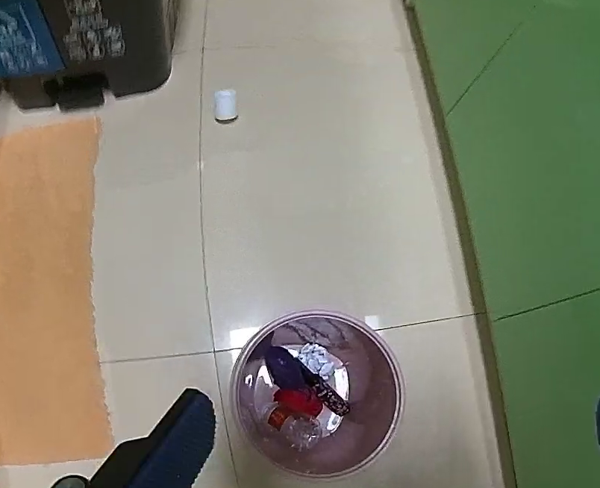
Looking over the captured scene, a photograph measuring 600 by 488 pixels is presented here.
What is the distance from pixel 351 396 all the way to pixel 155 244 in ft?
1.352

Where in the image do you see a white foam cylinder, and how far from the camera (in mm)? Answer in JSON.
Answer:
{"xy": [226, 107], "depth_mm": 853}

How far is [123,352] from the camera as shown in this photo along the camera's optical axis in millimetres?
710

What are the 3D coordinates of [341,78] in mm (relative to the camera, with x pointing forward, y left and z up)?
(900, -75, 340)

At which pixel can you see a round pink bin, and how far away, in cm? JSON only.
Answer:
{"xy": [317, 392], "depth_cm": 68.4}

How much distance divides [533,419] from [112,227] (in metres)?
0.769

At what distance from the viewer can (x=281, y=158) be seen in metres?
0.835

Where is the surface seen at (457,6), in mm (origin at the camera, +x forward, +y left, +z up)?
(731, -267, 445)

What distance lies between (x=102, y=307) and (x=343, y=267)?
16.71 inches

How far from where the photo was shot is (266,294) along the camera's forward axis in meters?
0.762

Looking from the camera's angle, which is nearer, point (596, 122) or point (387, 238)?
point (596, 122)

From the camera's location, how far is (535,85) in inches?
21.38

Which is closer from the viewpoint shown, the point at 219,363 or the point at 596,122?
the point at 596,122

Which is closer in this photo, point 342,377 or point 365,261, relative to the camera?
point 342,377

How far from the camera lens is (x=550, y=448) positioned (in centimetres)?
56.1

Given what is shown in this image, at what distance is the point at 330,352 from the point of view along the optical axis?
0.700 metres

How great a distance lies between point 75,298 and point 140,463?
29.00 inches

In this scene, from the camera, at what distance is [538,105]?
545mm

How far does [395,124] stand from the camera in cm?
88.4
